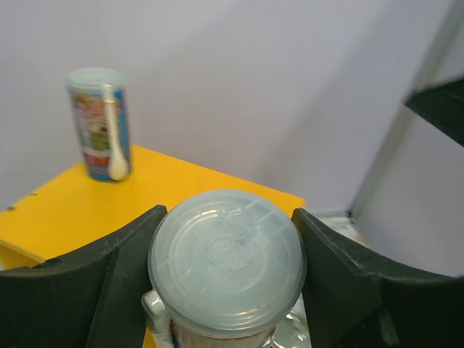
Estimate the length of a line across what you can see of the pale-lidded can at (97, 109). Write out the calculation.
Real size: about 15.1 cm
Opposite edges: (93, 67), (106, 180)
Apparent size = sqrt((106 - 93)^2 + (180 - 67)^2) = 114 px
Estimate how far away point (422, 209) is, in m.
0.713
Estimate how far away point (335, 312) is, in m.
0.083
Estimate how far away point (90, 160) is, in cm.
38.6
